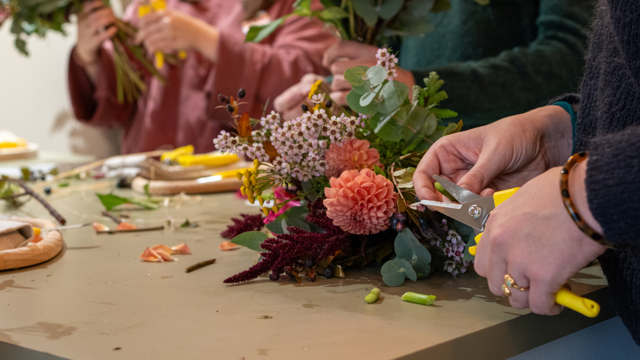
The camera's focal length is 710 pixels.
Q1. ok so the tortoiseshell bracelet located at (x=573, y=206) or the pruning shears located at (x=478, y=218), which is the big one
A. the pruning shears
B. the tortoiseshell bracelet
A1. A

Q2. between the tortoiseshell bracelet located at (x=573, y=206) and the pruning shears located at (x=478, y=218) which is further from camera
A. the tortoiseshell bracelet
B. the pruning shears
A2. B

